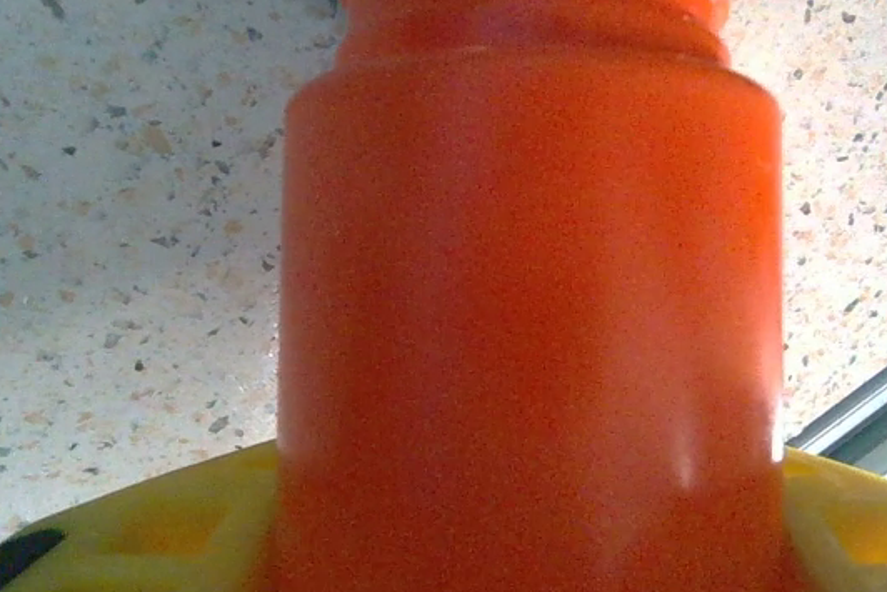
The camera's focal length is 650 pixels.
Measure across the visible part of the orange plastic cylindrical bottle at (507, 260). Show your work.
True span ≈ 4.7 cm
Edges: (284, 260), (779, 260)
Span in pixels = 779 - 284 = 495 px
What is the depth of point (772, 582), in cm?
6.0
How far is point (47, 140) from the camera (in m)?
0.106
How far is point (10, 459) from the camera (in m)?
0.121
